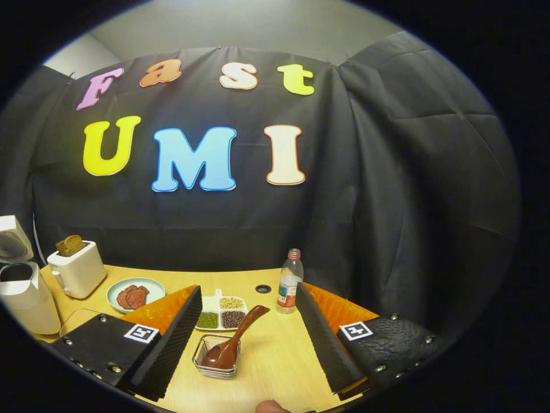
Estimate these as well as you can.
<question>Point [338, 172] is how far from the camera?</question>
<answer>Approximately 79.2 cm.</answer>
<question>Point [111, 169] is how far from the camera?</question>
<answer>Approximately 56.1 cm.</answer>
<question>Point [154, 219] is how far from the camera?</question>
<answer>Approximately 65.1 cm.</answer>
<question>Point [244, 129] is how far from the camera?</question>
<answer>Approximately 73.0 cm.</answer>
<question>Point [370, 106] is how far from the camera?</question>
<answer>Approximately 69.6 cm.</answer>
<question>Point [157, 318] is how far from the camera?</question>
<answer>Approximately 6.8 cm.</answer>
